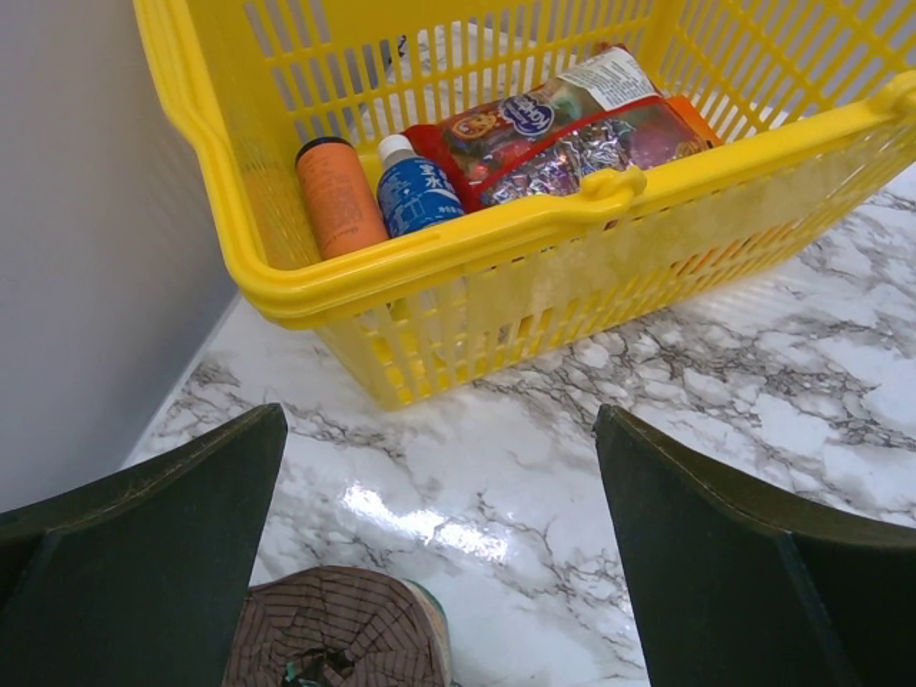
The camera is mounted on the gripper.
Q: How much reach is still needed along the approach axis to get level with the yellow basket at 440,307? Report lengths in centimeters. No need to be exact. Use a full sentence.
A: Along the gripper's pointing direction, the yellow basket at 440,307 lies ahead of the fingertips by 11 cm.
